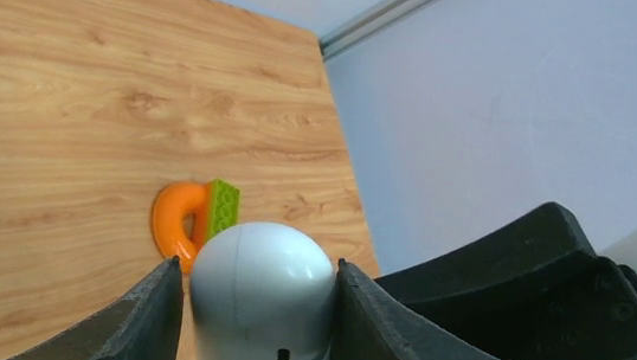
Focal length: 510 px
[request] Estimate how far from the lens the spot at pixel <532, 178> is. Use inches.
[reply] 27.5 inches.
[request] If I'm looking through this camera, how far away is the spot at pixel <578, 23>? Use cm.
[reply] 66.8 centimeters.
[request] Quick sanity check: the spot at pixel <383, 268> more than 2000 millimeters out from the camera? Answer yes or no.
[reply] No.
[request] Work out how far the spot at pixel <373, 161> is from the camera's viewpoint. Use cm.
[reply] 82.8 centimeters.
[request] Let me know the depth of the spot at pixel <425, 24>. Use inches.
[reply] 30.6 inches.
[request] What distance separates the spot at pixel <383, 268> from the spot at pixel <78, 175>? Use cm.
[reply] 52.4 centimeters.
